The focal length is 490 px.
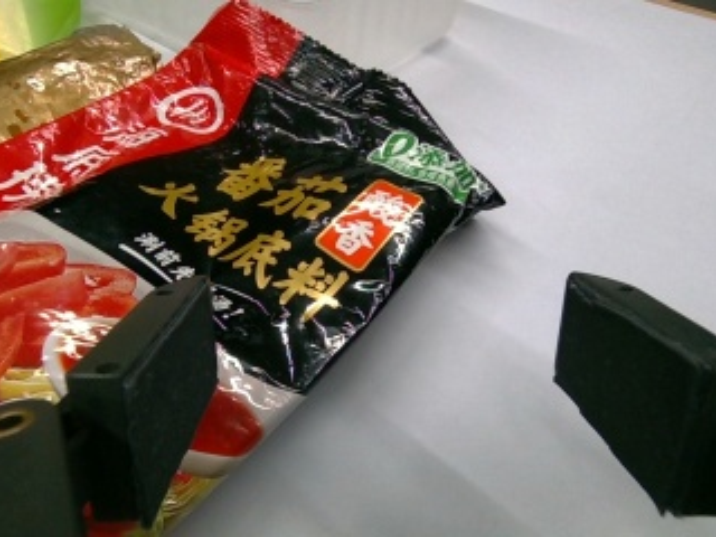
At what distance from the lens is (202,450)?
0.338ft

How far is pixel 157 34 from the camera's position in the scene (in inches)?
10.59

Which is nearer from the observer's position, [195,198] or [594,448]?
[594,448]

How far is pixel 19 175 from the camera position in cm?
15.3

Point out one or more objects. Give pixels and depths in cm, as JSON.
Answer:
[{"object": "gold packet", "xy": [5, 101], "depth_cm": 17.8}, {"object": "red packet", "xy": [240, 224], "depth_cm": 14.8}]

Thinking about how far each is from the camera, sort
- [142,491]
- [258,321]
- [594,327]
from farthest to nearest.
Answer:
[258,321] > [594,327] > [142,491]

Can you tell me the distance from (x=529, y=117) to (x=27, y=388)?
230 millimetres

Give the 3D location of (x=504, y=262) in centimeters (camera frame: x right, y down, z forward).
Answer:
(5.3, -0.2, 17.7)

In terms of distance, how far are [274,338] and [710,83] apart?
28.7cm

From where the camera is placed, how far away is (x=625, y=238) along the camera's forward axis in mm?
188

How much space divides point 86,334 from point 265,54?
13.6 centimetres

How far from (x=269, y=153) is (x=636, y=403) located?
0.140 meters

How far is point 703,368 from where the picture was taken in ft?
0.217

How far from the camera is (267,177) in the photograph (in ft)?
0.543

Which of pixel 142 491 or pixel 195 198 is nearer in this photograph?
pixel 142 491

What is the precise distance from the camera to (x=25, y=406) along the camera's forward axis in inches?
2.37

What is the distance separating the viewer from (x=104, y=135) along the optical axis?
17.5 centimetres

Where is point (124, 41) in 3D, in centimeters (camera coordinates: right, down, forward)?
(-10.3, -10.0, 20.9)
